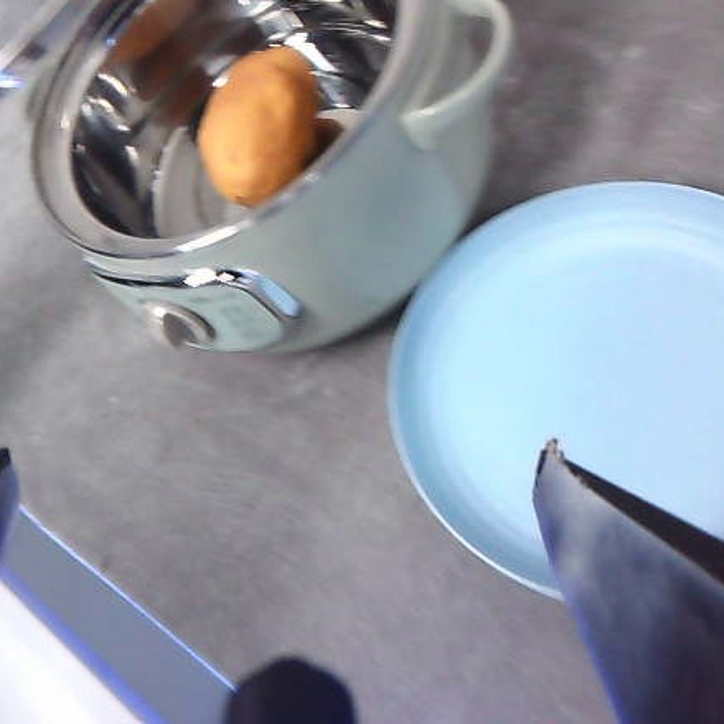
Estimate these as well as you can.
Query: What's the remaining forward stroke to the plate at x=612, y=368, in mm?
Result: About 209 millimeters.
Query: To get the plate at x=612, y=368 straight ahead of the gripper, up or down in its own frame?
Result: It's down.
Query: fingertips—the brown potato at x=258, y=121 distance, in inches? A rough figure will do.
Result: It measures 12 inches.
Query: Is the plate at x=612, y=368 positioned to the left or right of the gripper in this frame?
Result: The plate at x=612, y=368? right.
